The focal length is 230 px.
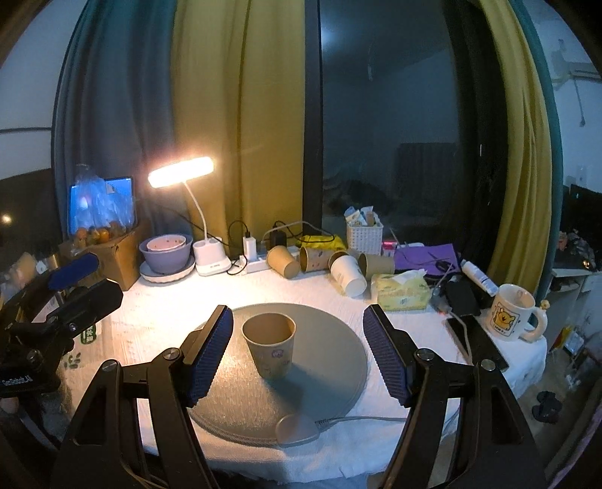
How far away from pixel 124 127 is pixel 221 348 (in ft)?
2.558

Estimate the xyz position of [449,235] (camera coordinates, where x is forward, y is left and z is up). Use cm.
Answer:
(107.8, -83.2, 6.0)

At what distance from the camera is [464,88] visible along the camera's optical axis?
745mm

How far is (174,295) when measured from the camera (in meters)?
0.510

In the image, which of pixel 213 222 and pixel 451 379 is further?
pixel 213 222

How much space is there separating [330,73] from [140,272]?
884 millimetres

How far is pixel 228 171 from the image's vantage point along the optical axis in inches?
24.15

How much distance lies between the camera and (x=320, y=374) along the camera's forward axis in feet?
1.021

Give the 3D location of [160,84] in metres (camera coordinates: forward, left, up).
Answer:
(0.436, 0.380, 0.446)

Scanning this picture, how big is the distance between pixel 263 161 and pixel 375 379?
22.82 inches

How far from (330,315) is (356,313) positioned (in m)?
0.056

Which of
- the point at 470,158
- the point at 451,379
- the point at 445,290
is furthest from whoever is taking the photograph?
the point at 470,158

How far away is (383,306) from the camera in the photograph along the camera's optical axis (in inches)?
17.56

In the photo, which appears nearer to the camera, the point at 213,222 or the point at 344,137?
the point at 213,222

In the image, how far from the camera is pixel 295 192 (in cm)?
67.0

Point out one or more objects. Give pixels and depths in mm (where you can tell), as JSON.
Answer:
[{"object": "bear mug", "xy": [512, 312]}, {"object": "tissue pack", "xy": [401, 292], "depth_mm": 436}, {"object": "cardboard box", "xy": [109, 256], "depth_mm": 445}, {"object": "lit desk lamp", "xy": [205, 241], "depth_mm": 656}]

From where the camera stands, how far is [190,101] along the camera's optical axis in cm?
48.0

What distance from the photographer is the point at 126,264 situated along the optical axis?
49.7cm
